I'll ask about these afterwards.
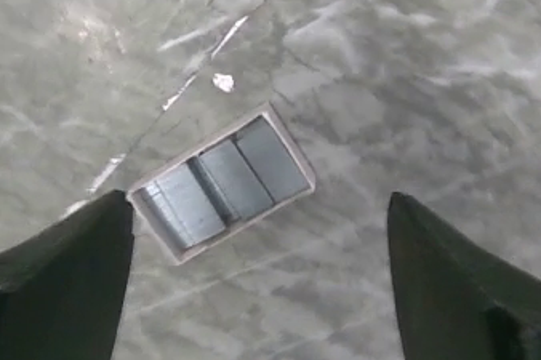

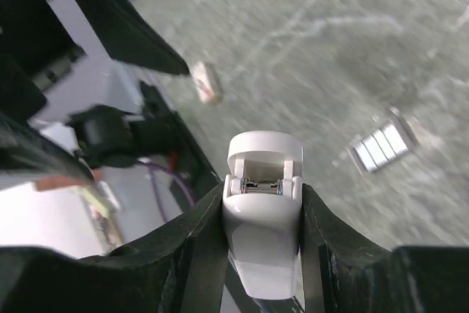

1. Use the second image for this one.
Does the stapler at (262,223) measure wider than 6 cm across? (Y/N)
N.
